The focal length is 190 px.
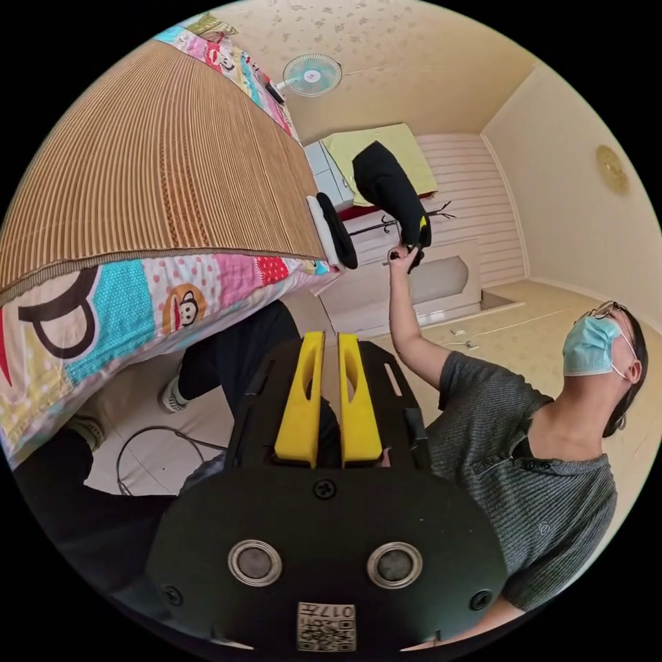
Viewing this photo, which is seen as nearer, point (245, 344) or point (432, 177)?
point (245, 344)

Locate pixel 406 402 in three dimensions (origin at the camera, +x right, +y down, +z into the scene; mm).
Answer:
(32, 28, 79)

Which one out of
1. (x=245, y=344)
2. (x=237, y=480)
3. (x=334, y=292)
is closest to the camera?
(x=237, y=480)

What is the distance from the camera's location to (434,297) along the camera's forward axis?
2.29 meters

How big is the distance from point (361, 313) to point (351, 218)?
120.4cm

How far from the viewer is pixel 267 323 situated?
1.527 ft

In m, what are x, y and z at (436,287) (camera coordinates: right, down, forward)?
(1.307, -0.637, 2.230)

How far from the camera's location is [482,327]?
4.329ft

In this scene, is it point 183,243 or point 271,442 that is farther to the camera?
point 183,243

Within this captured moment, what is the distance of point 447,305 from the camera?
91.30 inches

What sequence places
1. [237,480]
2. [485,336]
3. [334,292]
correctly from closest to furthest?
[237,480] < [485,336] < [334,292]

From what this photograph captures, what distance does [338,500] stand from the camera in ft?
0.14

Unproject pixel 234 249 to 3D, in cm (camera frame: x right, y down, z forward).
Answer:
(-17.8, -15.9, 30.6)

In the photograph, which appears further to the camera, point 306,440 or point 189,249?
point 189,249

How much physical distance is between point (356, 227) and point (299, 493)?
2.57 meters

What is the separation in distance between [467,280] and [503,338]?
139.3 cm

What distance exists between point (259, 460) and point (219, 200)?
0.40 metres

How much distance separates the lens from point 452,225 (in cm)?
193.9

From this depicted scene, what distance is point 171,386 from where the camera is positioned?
561mm

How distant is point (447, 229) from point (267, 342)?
2585 millimetres

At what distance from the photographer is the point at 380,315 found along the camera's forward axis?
243.9 centimetres

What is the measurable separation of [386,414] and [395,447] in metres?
0.01

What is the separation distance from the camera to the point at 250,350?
0.42 meters
